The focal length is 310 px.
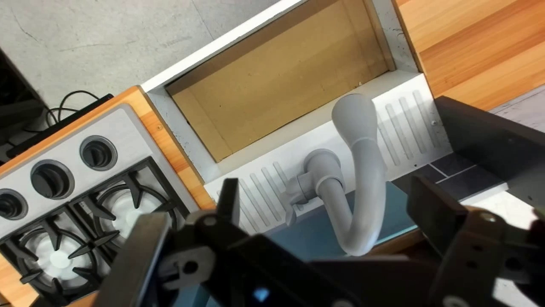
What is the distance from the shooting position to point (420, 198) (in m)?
0.149

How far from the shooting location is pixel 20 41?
921 millimetres

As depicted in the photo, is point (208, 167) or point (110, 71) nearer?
point (208, 167)

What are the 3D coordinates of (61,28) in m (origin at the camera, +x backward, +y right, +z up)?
(-0.909, -0.613, 0.363)

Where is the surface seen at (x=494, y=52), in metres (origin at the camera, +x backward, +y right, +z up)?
(-0.378, 0.270, 0.122)

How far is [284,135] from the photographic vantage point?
0.465 meters

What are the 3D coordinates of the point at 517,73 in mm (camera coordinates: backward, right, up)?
(-386, 303, 98)

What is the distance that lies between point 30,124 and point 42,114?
0.055m

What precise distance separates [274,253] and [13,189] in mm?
485

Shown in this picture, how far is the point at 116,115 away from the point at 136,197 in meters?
0.107

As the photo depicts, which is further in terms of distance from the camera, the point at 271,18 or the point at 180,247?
the point at 271,18

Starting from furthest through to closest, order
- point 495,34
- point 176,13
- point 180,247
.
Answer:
point 176,13
point 495,34
point 180,247

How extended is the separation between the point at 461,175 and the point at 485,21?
182mm

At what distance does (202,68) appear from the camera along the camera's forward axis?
47.0 cm

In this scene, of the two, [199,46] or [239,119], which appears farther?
[199,46]

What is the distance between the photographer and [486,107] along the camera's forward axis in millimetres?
403

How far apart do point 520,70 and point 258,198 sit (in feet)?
1.210

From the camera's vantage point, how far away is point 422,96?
0.400 metres

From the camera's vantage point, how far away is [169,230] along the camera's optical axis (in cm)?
11.0

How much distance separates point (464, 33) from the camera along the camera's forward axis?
37.2cm

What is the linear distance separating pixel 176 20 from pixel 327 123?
2.229 feet

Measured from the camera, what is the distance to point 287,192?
14.99 inches

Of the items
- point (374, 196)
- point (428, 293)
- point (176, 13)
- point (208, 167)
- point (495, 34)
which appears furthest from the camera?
point (176, 13)
